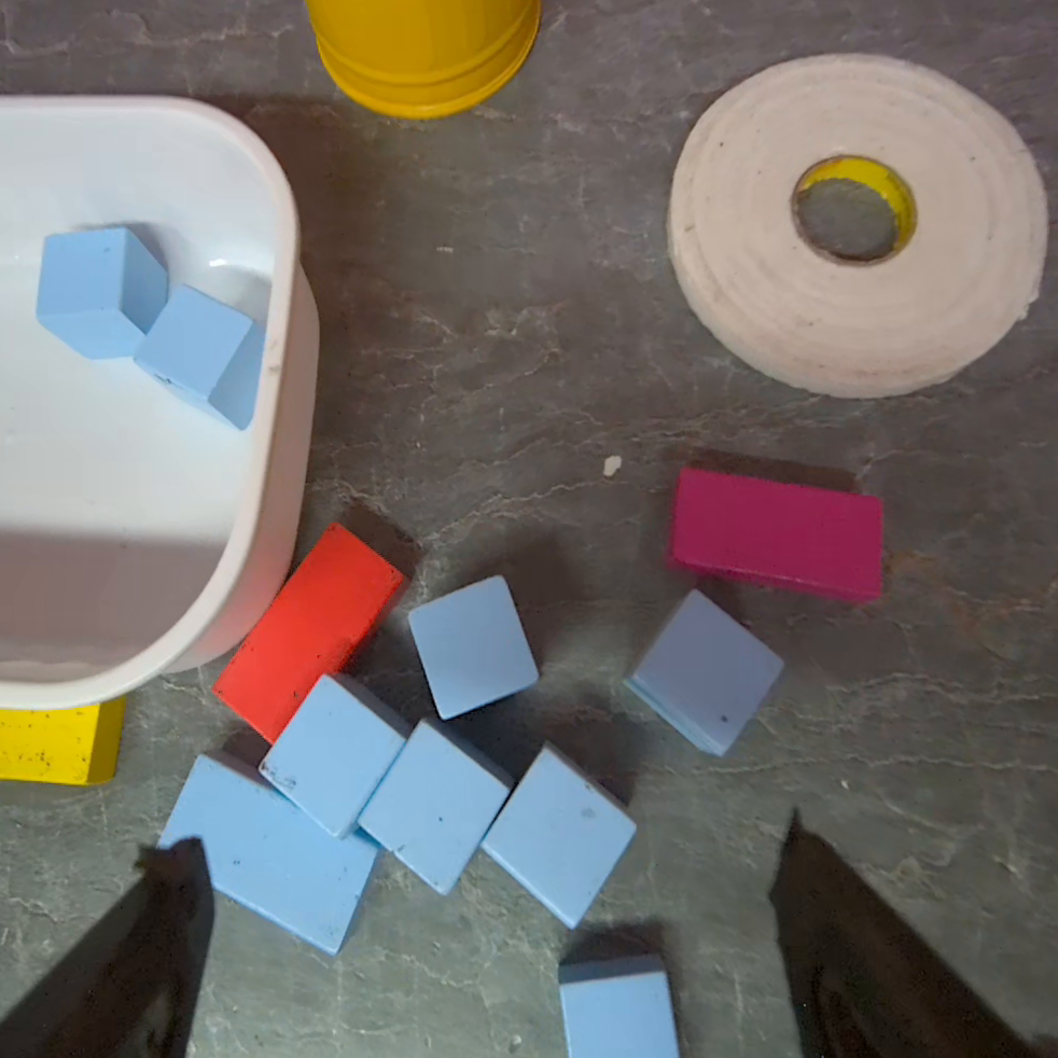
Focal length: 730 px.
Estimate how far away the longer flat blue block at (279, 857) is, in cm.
20.9
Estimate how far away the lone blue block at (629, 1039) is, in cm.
19.1
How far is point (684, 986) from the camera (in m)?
0.202
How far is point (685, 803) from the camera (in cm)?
21.5
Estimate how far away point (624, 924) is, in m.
0.208
